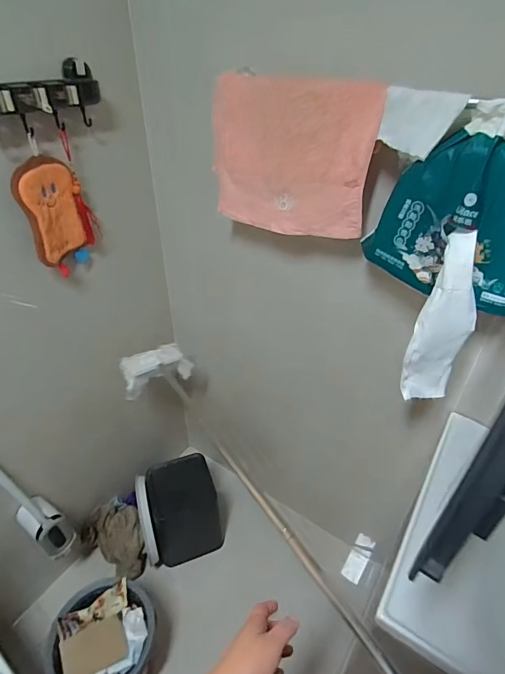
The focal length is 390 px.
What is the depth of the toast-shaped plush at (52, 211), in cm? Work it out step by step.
Opposite edges: (31, 156), (72, 253)
Real span ~ 23.4 cm
Apparent span = sqrt((72 - 31)**2 + (253 - 156)**2) = 105 px
Distance from the camera = focal length * real span / apparent span = 390 * 23.4 / 105 = 86.9 cm
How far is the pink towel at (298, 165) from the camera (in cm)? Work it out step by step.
Opposite edges: (211, 122), (381, 122)
Real span ~ 33.0 cm
Apparent span = 381 - 211 = 170 px
Distance from the camera = focal length * real span / apparent span = 390 * 33.0 / 170 = 75.7 cm
